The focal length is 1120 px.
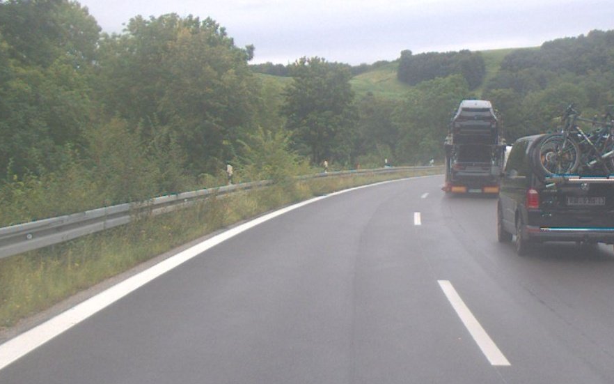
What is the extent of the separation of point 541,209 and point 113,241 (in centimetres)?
623

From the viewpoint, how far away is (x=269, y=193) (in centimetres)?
3220

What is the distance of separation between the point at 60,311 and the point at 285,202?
23677mm

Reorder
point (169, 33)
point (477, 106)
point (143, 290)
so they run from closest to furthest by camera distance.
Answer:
point (143, 290)
point (477, 106)
point (169, 33)

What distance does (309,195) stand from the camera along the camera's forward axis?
3957 centimetres

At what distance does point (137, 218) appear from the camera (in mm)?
17376

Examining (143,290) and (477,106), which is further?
(477,106)

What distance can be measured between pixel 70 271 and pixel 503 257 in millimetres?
6767

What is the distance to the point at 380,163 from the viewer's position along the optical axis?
79.6 m

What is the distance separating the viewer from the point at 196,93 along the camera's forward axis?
54.9 m

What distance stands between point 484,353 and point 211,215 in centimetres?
1513

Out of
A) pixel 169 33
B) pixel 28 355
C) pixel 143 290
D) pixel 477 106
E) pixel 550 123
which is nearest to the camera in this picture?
pixel 28 355

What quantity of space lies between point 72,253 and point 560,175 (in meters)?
6.85

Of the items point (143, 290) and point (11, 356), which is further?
point (143, 290)

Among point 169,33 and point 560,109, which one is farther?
point 169,33

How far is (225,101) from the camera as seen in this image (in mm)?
54822

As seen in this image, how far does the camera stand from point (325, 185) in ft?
149

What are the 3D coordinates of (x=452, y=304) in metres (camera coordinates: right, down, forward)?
(1.52, 1.11, 11.67)

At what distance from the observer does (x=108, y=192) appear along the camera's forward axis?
16.7 metres

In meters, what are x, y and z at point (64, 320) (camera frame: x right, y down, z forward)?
(-2.16, 1.09, 10.22)

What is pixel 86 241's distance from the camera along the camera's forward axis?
14684mm

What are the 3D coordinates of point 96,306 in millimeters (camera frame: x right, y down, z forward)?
(-2056, 1063, 11176)

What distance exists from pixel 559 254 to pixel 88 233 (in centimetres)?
684
